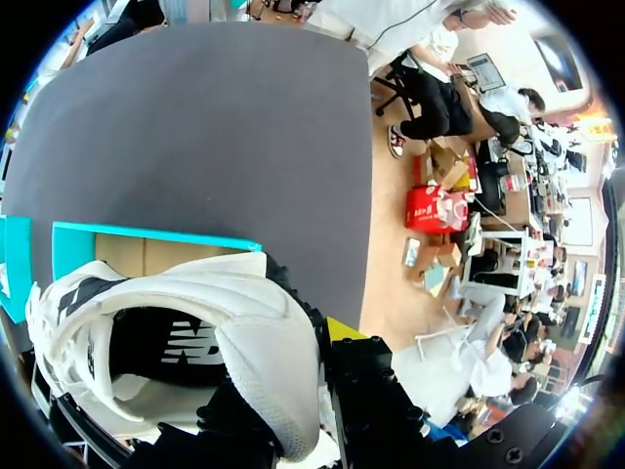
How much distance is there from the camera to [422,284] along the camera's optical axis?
51.25 inches

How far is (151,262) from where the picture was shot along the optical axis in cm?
29.4

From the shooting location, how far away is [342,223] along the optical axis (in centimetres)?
41.3

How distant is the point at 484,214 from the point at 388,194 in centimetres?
109.8

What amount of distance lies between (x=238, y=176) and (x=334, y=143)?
0.694 ft

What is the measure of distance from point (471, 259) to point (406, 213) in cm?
101.7

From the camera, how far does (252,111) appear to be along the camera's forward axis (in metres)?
0.353

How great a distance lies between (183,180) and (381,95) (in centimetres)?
170.0

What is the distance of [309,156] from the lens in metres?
0.390

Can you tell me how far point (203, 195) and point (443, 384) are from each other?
3000mm

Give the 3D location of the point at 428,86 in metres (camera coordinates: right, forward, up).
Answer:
(0.711, 0.841, 0.924)

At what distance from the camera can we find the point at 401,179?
137.8 centimetres

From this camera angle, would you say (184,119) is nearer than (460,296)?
Yes

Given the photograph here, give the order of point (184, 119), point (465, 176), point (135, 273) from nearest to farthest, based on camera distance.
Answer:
point (135, 273) → point (184, 119) → point (465, 176)

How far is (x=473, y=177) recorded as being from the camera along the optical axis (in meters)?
1.102

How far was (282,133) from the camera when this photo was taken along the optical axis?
37.3 centimetres

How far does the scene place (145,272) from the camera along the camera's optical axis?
28.8cm

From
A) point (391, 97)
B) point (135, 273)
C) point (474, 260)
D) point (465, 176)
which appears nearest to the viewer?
point (135, 273)

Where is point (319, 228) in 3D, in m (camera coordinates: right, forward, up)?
(0.017, 0.398, 0.021)

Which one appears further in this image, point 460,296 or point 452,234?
point 460,296

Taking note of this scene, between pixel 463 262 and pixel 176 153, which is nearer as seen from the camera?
pixel 176 153

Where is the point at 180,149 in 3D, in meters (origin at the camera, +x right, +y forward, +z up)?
(-0.251, 0.312, 0.171)

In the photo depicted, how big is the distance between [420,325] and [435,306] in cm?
22.7
